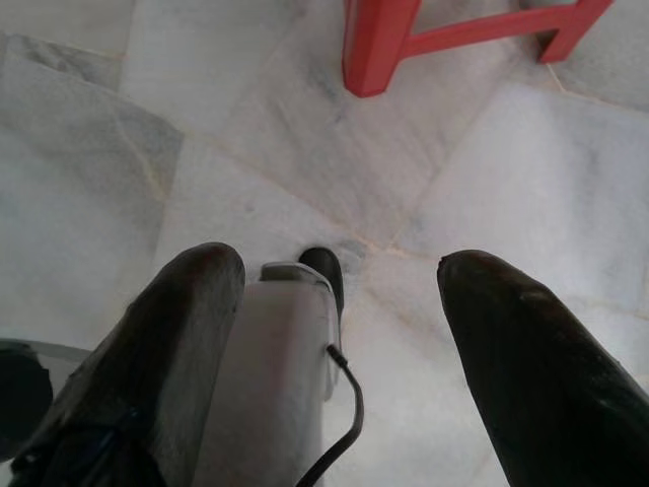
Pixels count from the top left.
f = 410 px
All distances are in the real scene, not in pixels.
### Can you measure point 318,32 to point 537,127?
Roughly 35.9 centimetres

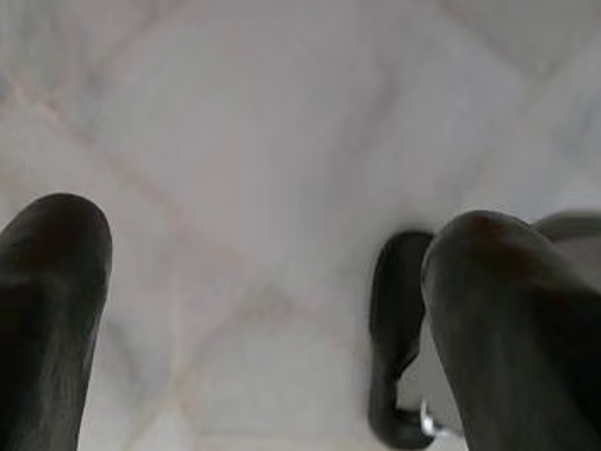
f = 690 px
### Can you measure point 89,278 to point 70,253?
Roughly 0.5 centimetres

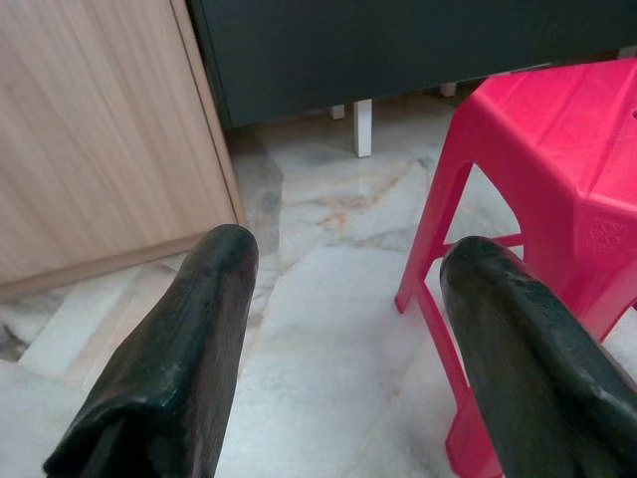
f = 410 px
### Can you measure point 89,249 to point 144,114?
Roughly 31.4 centimetres

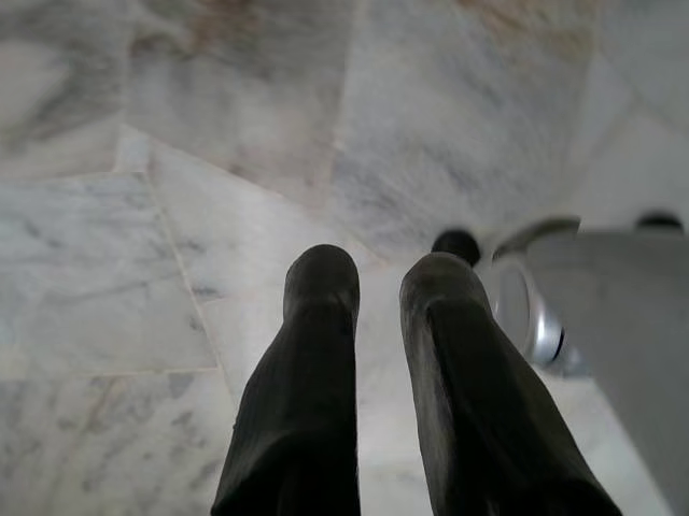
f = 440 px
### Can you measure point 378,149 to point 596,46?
Roughly 31.1 centimetres

